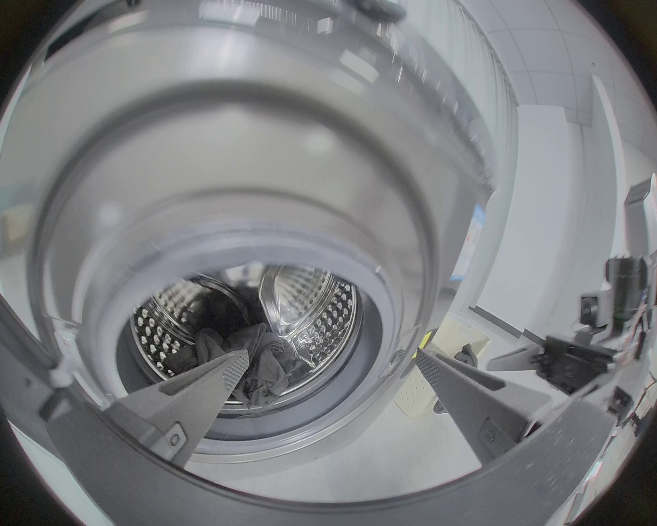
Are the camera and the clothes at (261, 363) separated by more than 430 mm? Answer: nope
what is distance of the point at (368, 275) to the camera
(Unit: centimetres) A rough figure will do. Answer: Roughly 15 cm from the viewpoint.
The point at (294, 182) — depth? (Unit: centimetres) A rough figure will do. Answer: Somewhere near 10 cm.
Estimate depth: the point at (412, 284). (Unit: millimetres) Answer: 192 mm or so.
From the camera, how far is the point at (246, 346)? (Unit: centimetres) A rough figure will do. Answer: Maybe 32 cm.
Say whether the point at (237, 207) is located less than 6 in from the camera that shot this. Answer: yep
